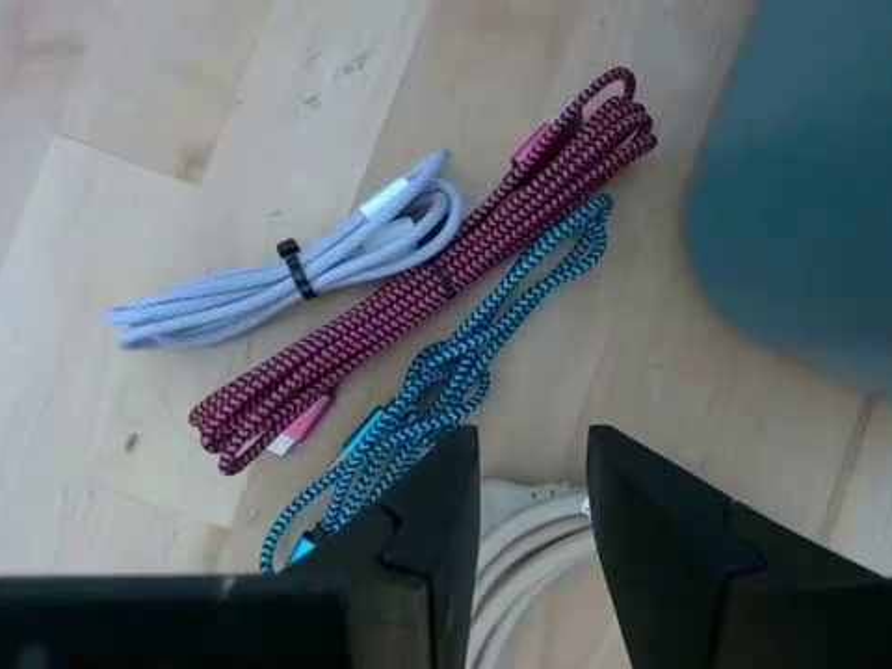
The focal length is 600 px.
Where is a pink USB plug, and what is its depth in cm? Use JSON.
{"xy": [294, 435], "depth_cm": 18.9}
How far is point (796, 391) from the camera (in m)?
0.207
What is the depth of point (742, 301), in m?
0.176
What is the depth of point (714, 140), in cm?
19.1
